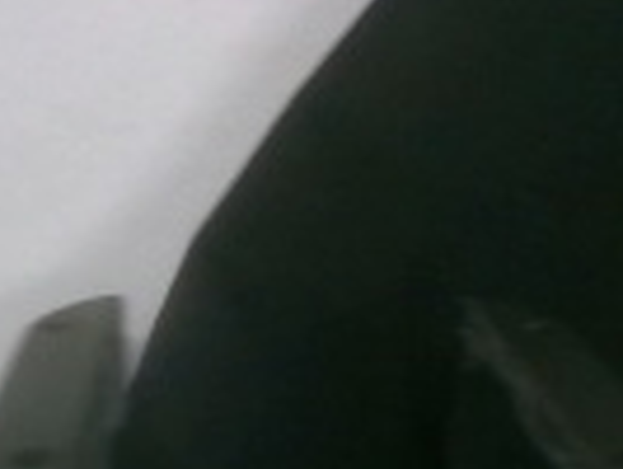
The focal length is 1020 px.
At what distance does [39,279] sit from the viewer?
111mm

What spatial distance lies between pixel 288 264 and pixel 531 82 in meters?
0.045

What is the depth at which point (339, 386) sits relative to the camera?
0.325ft

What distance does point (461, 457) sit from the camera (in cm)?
9.5

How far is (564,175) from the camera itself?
0.404 feet

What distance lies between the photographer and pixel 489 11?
133 mm

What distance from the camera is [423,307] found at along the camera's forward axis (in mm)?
106

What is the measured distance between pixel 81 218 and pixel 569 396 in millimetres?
60

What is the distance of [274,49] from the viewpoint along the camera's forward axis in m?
0.133

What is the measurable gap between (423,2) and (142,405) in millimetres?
66

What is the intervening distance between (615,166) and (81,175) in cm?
6.4

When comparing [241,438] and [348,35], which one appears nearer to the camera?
[241,438]

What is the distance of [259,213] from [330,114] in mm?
17

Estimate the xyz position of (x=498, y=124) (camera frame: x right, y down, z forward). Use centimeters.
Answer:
(2.1, -1.3, 12.3)

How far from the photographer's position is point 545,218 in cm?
11.9

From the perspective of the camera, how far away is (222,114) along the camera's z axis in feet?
0.416

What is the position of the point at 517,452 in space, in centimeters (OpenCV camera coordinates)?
(1.6, 1.7, 8.2)

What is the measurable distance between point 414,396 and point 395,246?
0.64 inches

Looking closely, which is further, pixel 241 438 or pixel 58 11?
pixel 58 11

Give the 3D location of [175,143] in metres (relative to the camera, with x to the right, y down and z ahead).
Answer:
(-0.017, -0.011, 0.124)
